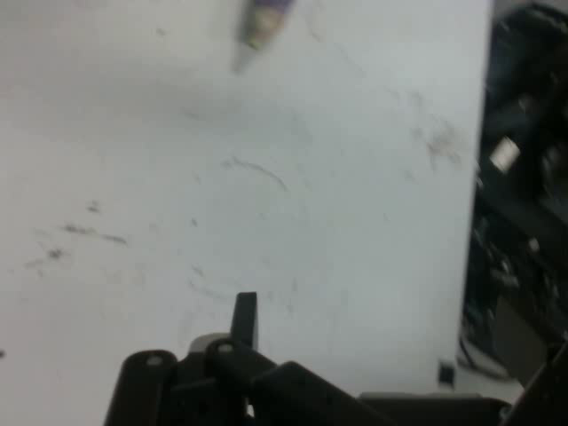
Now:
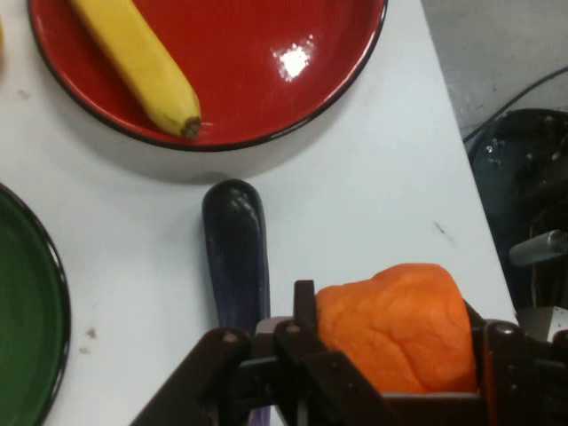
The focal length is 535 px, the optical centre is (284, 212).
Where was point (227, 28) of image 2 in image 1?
out of view
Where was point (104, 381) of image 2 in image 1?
out of view
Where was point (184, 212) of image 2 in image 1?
out of view
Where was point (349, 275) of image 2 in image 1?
out of view
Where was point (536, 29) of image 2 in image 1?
out of view
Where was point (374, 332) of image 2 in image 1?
out of view
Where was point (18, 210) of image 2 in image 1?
out of view
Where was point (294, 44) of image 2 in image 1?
out of view
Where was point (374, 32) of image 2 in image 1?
out of view
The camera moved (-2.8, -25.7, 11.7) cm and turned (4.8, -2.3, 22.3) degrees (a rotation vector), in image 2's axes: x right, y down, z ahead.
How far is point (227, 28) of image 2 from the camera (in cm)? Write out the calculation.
Same point in image 1: out of view, so can't triangulate
Depth by eye ≈ 39.2 cm
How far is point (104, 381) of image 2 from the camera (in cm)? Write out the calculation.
Same point in image 1: out of view, so can't triangulate
Depth by eye ≈ 35.1 cm
